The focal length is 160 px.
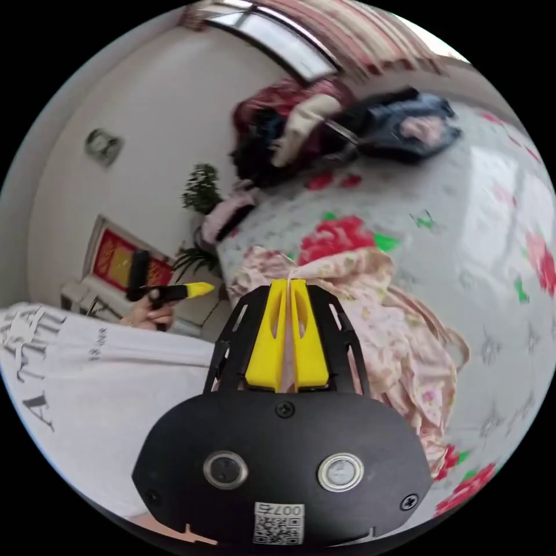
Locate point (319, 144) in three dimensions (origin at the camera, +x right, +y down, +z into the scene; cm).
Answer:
(16.6, -56.7, 50.7)

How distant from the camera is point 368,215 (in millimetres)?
362

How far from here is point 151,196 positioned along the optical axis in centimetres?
114.1

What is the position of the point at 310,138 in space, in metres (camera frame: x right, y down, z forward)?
(0.123, -0.581, 0.492)

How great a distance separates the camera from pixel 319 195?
1.770 ft

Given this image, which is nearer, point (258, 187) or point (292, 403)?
point (292, 403)

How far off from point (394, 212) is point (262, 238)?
19.48 inches

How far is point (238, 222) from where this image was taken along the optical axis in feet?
3.07

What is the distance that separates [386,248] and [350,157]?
48.5 centimetres

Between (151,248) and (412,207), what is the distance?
1999 mm

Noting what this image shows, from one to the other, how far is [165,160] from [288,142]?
132.5 cm

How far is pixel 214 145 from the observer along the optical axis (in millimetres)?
1160

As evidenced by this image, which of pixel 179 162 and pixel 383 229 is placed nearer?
pixel 383 229

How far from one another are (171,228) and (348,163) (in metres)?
1.62

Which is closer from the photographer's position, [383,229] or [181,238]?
[383,229]

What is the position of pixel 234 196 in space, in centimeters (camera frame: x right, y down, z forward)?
(-28.9, -56.0, 93.4)

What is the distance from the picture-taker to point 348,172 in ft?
1.61

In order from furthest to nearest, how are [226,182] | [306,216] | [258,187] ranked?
[226,182]
[258,187]
[306,216]

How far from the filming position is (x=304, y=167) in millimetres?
643

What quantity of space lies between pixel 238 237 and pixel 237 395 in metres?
0.87

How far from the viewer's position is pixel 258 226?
2.474 ft

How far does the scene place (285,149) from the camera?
1.913 ft

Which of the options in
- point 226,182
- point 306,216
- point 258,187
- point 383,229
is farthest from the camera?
point 226,182
